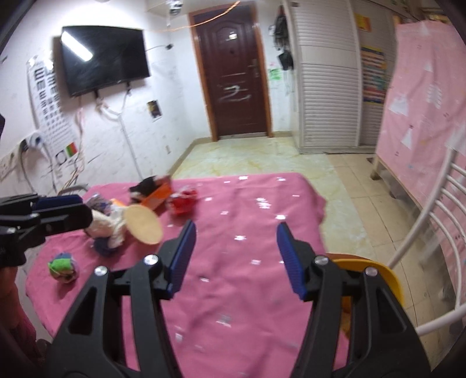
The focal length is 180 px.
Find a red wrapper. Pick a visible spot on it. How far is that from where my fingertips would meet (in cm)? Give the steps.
Where the fingertips would meet: at (237, 233), depth ≈ 12.9 cm
Red wrapper: at (185, 202), depth ≈ 26.6 cm
Ahead = object depth - fingertip depth = 26.6 - 12.9 = 13.7 cm
Right of the fingertips ≈ -7.9 cm
Down from the fingertips ≈ -0.8 cm
Distance = √(ahead² + right² + down²) = √(13.7² + (-7.9)² + (-0.8)²) = 15.8 cm
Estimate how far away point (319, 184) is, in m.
1.474
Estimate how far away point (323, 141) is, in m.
1.838
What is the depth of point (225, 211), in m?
0.275
